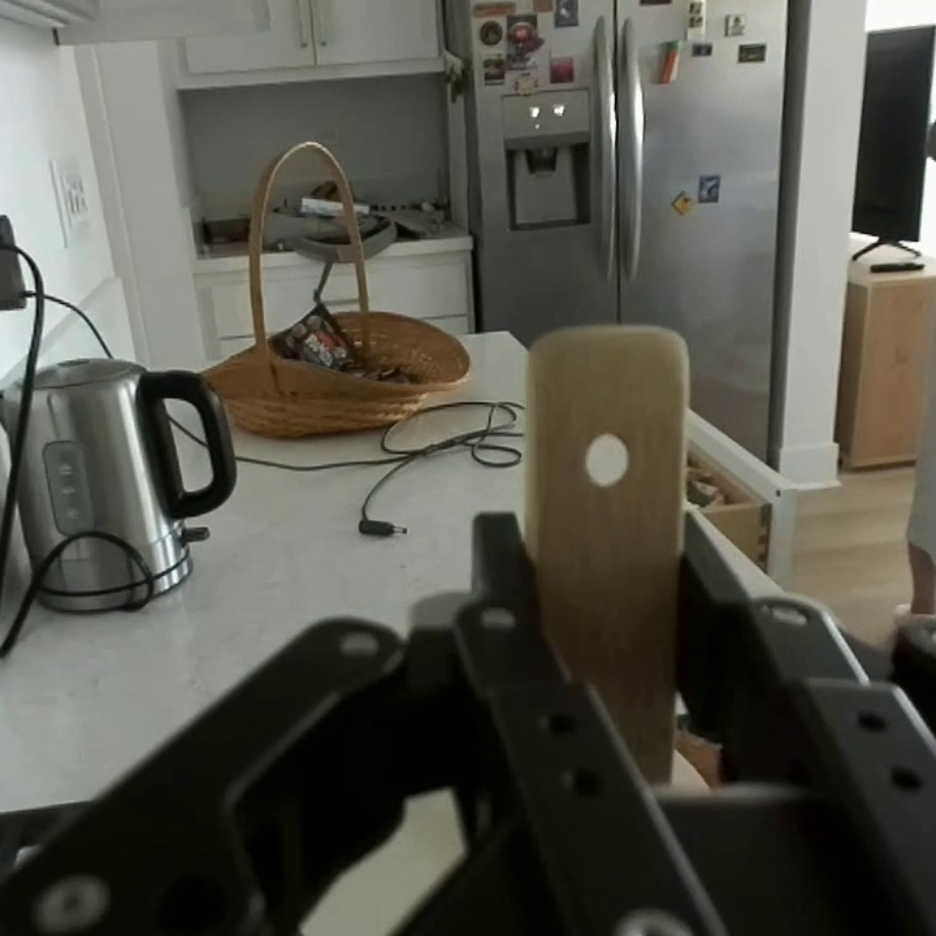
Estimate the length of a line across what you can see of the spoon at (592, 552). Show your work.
Physical span ≈ 2.3 cm
Opposite edges: (525, 549), (680, 556)
Span in pixels = √((680 - 525)² + (556 - 549)²) = 155 px
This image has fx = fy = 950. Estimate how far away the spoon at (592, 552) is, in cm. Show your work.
Distance from the camera = focal length × physical span / span in pixels = 950 × 2.3 / 155 = 14.1 cm
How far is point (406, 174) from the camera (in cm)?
309.9
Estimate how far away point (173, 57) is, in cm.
279.0
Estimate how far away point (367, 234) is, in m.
2.732
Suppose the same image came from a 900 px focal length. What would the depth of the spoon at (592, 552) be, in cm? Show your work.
Distance from the camera = focal length × physical span / span in pixels = 900 × 2.3 / 155 = 13.4 cm
